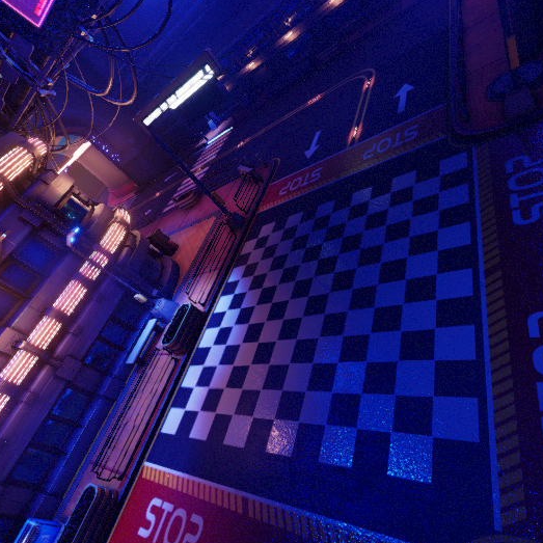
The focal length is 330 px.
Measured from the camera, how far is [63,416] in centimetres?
1497

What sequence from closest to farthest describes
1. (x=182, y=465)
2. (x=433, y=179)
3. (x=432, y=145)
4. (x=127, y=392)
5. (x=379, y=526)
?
(x=379, y=526)
(x=182, y=465)
(x=433, y=179)
(x=432, y=145)
(x=127, y=392)

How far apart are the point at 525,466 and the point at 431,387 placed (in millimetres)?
2240

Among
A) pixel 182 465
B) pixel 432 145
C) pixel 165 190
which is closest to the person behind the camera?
pixel 182 465

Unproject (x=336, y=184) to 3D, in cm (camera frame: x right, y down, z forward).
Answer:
(320, -417, 1623)

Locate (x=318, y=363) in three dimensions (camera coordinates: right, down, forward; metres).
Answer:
(1.46, 2.88, 10.06)

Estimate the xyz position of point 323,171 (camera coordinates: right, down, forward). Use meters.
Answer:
(2.80, -5.24, 17.92)

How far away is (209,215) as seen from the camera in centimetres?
2414

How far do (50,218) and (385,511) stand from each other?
1677 cm

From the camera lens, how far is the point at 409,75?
1875cm

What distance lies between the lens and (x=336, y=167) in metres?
17.3

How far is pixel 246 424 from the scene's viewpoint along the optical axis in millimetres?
10317

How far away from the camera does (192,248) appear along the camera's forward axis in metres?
22.2

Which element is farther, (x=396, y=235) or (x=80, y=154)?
(x=80, y=154)

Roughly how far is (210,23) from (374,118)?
84.1ft

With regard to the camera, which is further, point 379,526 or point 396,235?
point 396,235

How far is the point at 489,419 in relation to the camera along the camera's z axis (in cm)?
640

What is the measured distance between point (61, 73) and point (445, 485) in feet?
74.3

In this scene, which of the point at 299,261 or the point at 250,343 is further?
the point at 299,261

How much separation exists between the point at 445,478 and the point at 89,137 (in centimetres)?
5220

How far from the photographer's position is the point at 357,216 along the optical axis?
44.5ft

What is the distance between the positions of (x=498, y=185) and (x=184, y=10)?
117 feet

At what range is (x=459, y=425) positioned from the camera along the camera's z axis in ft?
21.9
